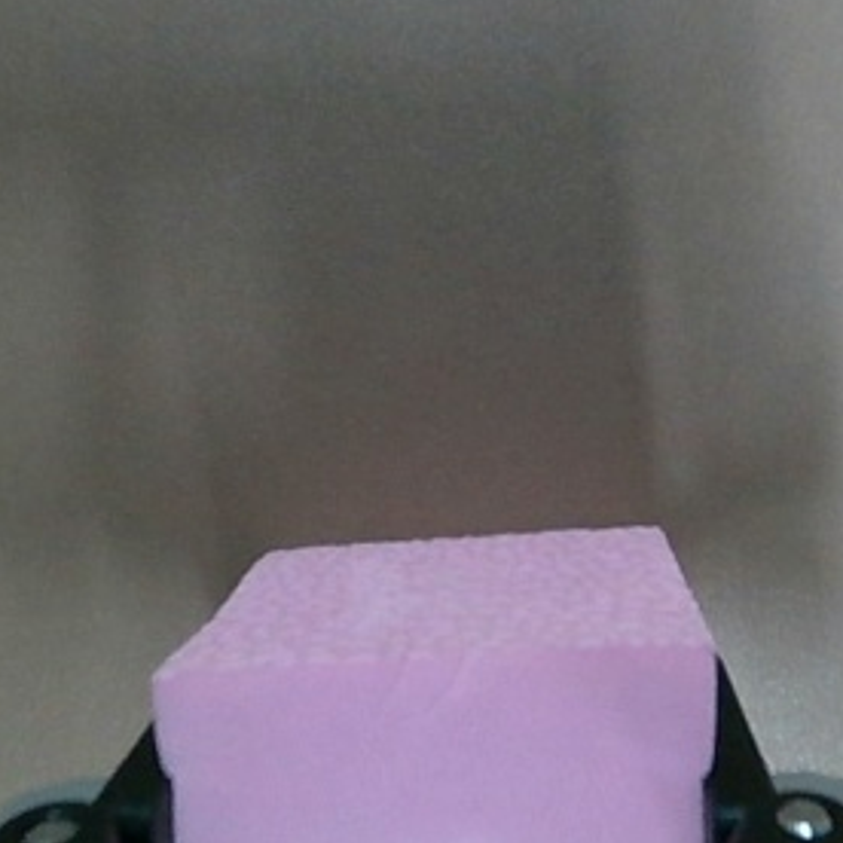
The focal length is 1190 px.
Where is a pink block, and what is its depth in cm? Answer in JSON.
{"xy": [441, 743], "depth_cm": 11.9}
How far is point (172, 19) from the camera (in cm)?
18.3
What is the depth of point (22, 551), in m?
0.180
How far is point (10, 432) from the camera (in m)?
0.180
